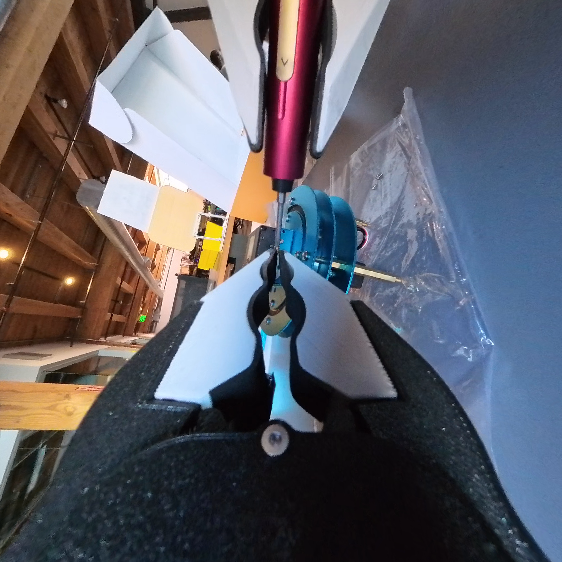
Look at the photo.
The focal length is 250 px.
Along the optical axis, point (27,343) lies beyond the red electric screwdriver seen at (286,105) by 451.9 cm.
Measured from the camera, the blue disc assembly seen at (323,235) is 16.1 cm away.
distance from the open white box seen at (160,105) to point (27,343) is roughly 617.3 cm
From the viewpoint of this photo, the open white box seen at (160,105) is 53.9 cm away.
